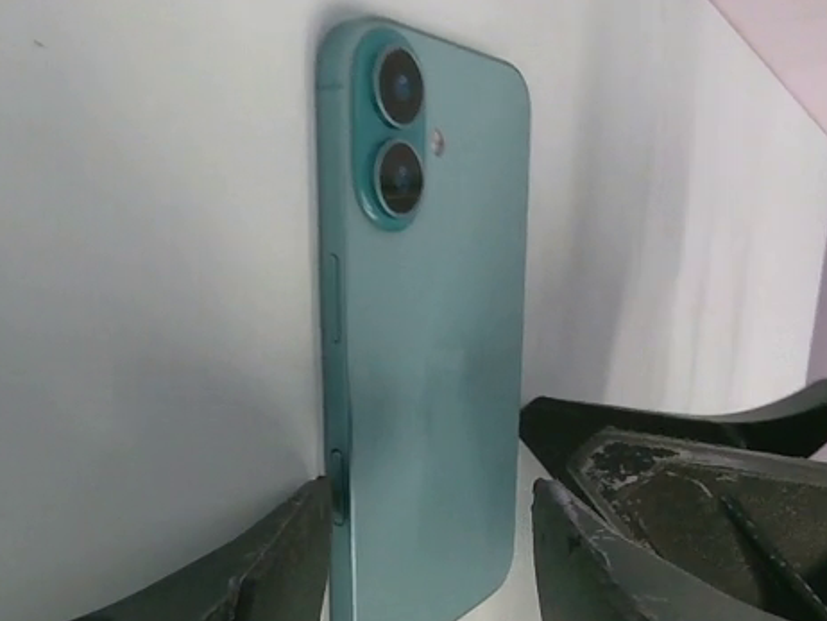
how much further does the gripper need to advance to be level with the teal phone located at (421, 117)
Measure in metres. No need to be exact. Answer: Along the gripper's pointing direction, the teal phone located at (421, 117) lies ahead of the fingertips by 0.06 m.
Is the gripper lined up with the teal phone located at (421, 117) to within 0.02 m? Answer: No
